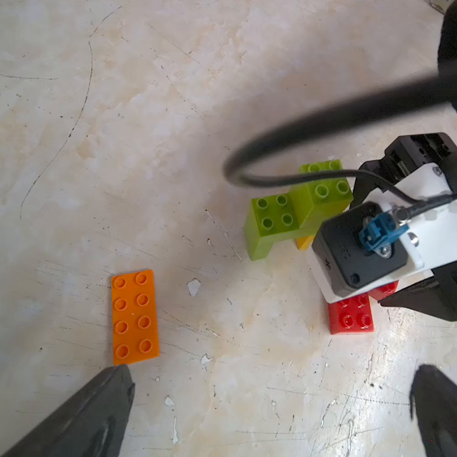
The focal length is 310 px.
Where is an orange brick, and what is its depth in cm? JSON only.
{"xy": [133, 303], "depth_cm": 24.0}
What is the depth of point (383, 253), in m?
0.140
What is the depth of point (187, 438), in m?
0.219
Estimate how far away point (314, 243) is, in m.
0.148
